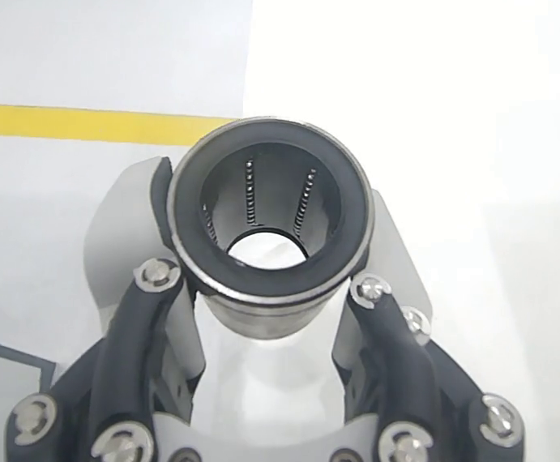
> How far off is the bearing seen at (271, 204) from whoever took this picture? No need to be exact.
14 cm
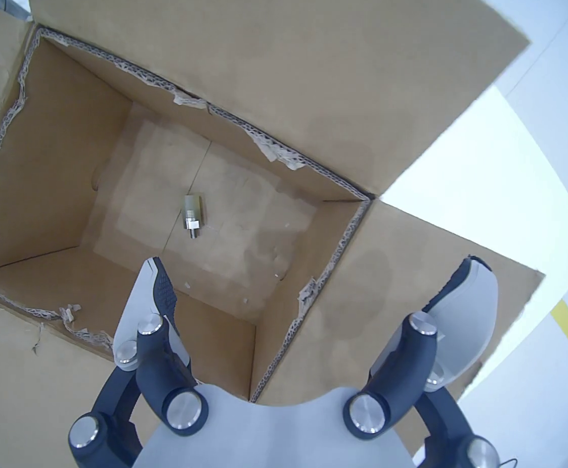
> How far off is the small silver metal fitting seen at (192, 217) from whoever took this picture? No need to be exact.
34 cm
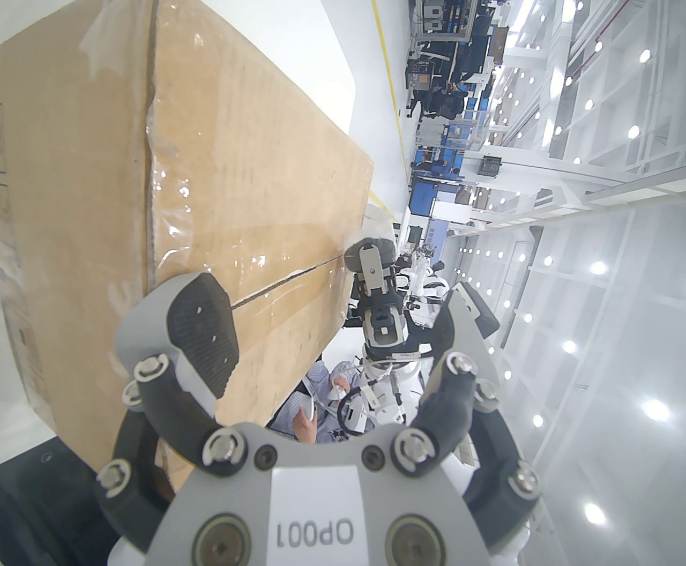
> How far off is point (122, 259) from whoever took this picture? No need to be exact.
8 cm
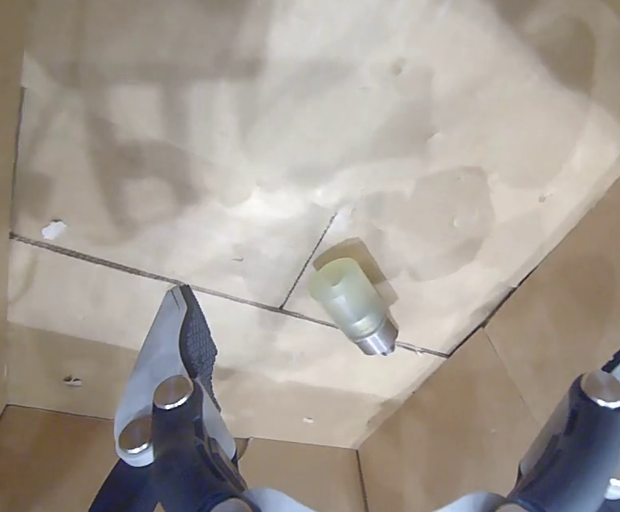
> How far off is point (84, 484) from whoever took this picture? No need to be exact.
21 cm
